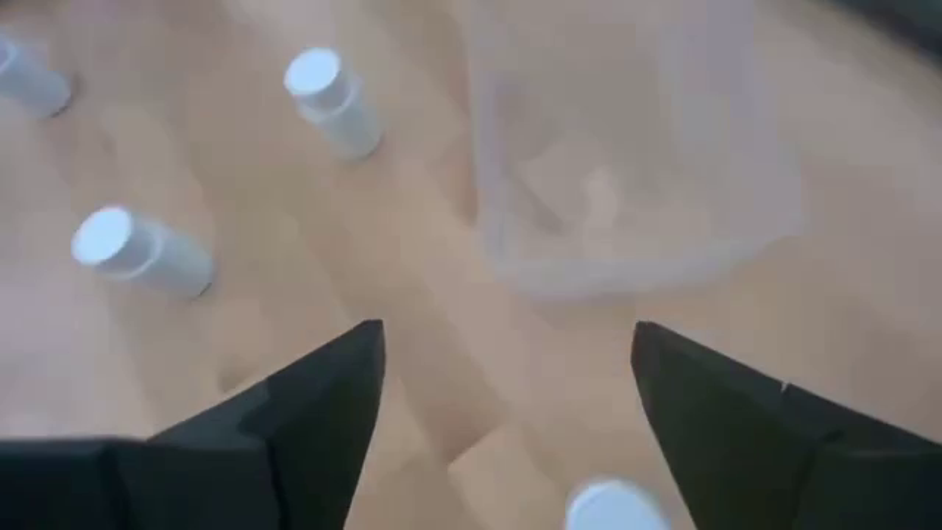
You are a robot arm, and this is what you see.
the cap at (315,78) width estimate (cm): 3.4
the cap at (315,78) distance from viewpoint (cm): 28.2
